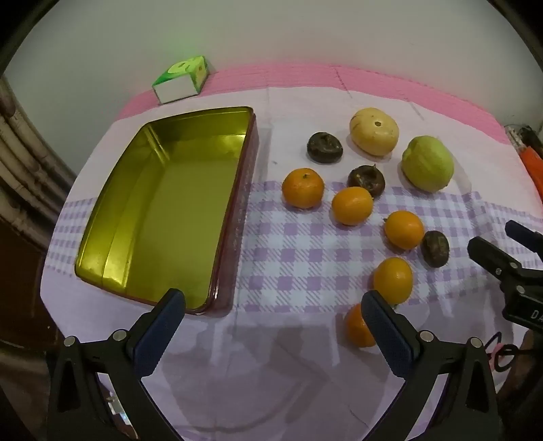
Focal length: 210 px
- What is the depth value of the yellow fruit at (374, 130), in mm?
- Around 206 mm
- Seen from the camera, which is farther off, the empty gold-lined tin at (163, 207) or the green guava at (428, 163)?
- The empty gold-lined tin
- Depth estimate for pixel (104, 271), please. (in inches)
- Around 7.6 in
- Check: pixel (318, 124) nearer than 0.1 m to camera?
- No
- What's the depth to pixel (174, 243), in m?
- Around 0.205 m
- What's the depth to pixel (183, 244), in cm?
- Around 20.3 cm
